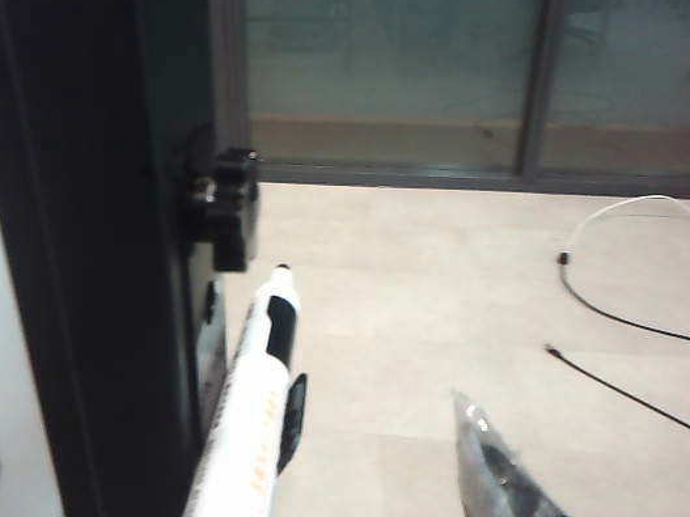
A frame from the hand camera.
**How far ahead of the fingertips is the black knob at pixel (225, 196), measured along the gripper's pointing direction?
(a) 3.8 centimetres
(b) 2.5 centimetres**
b

